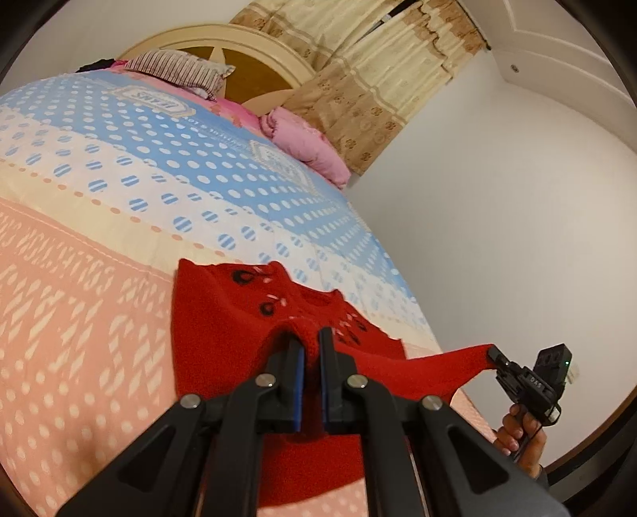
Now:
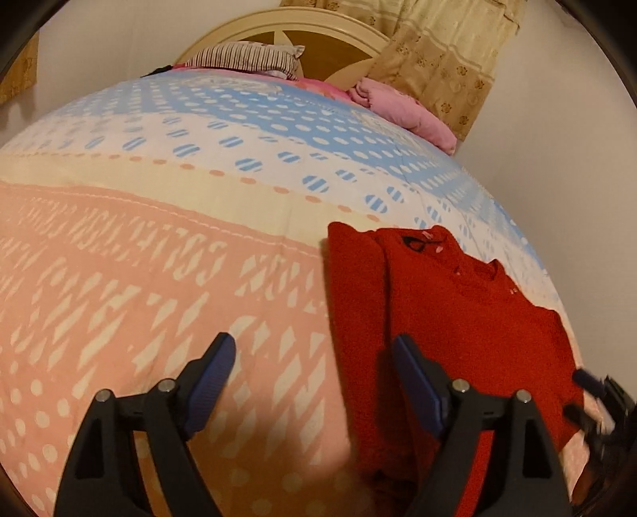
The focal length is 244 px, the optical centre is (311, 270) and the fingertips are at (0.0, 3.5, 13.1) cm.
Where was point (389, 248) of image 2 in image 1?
[219, 279]
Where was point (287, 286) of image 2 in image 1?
[147, 299]
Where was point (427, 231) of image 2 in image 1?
[259, 266]
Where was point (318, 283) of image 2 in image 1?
[167, 298]
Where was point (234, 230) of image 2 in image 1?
[120, 259]
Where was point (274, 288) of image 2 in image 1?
[139, 299]
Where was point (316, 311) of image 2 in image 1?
[163, 316]
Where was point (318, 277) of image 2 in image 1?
[168, 295]
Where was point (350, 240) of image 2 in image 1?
[189, 272]
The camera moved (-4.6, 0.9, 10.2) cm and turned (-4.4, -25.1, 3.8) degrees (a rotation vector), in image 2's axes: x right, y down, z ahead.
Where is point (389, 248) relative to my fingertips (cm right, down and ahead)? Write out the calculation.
Match in image 1: (219, 279)
Lens distortion: too large to triangulate
Estimated depth ≈ 16.6 cm
Right of the camera ≈ 5.5 cm
Down from the camera ≈ -1.6 cm
Offset = (right, down, depth) − fingertips = (5.5, -1.6, 16.6) − (0.0, 3.5, 13.1) = (5.5, -5.1, 3.5) cm
Would closing now pinch that exact spot? no
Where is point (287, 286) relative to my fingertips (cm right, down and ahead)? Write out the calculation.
Match in image 1: (147, 299)
Lens distortion: too large to triangulate
Estimated depth ≈ 15.5 cm
Right of the camera = (x − centre x) × depth / focal length = (287 − 311) × 15.5 / 244 = -1.5 cm
Down from the camera = (y − centre y) × depth / focal length = (286 − 270) × 15.5 / 244 = 1.0 cm
Offset = (right, down, depth) − fingertips = (-1.5, 1.0, 15.5) − (0.0, 3.5, 13.1) = (-1.5, -2.5, 2.4) cm
Would closing now pinch that exact spot? no
